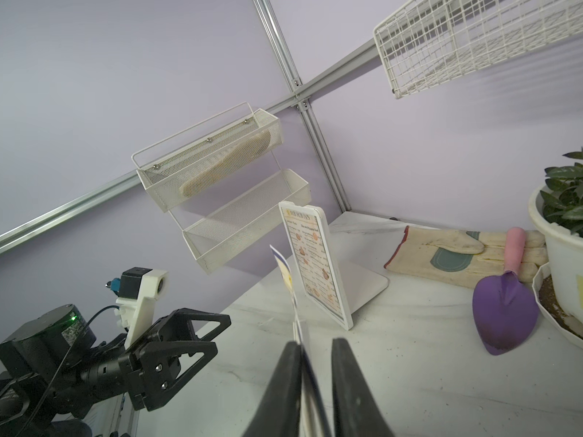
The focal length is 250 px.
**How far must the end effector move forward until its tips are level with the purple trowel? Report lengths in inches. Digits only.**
7.0

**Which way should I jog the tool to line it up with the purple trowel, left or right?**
right

